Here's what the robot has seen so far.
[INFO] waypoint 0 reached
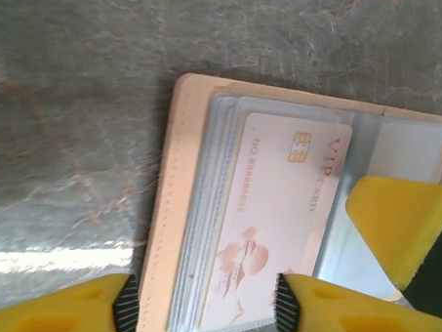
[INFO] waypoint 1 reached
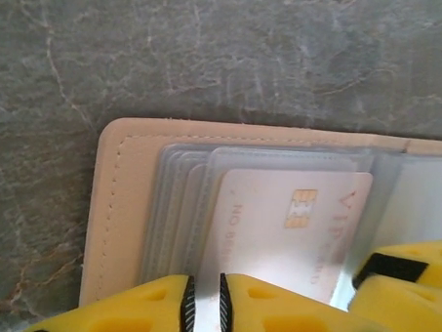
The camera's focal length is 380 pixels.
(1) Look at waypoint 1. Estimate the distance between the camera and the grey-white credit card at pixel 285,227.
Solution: The grey-white credit card at pixel 285,227 sits about 112 millimetres away.
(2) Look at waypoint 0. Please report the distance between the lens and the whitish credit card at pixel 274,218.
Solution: About 152 millimetres.
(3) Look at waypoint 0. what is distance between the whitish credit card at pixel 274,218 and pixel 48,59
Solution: Looks like 98 millimetres.
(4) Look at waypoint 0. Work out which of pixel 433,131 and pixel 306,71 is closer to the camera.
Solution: Pixel 306,71 is nearer the lens.
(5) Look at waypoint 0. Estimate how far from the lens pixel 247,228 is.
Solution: Its depth is about 146 millimetres.
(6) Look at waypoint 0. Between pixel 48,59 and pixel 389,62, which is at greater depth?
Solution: Pixel 389,62, I'd say.
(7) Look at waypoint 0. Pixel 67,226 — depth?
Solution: Around 121 millimetres.
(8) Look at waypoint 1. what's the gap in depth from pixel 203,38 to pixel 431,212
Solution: Around 79 millimetres deeper.
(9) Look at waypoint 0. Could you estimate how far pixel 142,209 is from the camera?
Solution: That's 133 millimetres.
